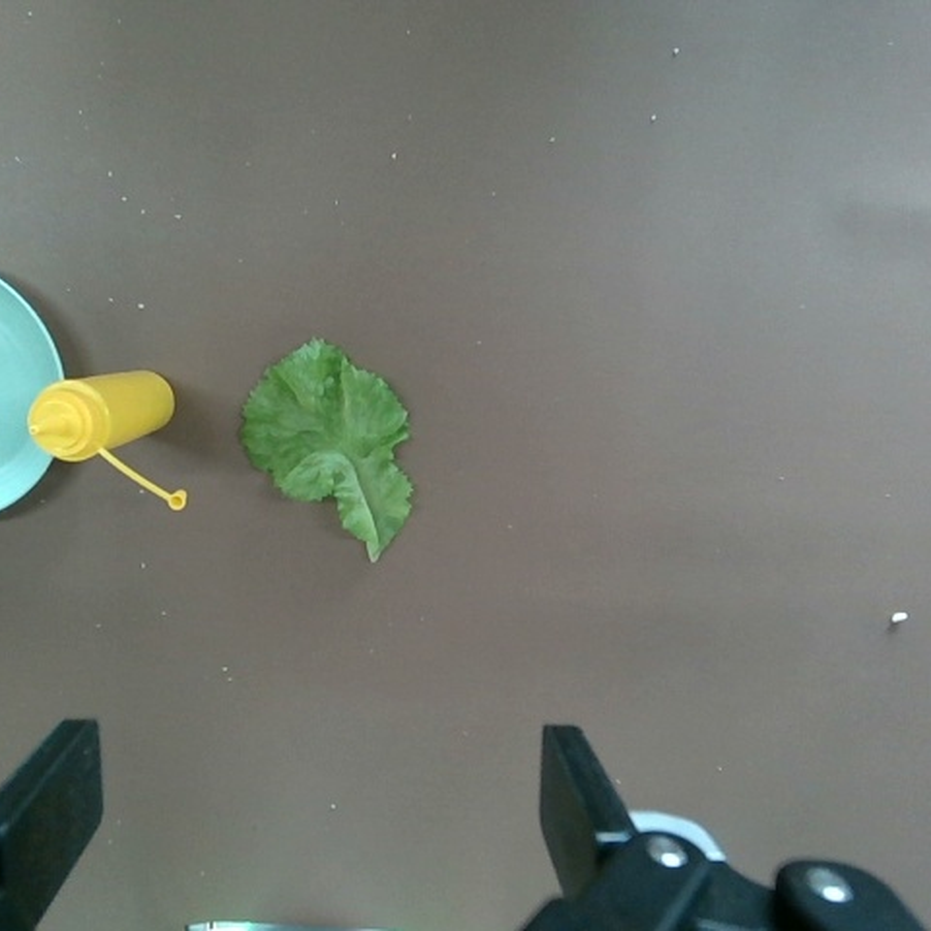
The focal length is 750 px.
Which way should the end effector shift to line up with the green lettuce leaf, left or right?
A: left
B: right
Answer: A
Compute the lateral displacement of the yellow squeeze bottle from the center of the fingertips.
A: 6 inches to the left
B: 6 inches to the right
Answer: A
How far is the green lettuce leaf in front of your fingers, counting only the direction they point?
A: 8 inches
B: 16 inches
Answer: B
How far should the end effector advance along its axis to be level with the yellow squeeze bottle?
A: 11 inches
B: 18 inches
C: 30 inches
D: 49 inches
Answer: A
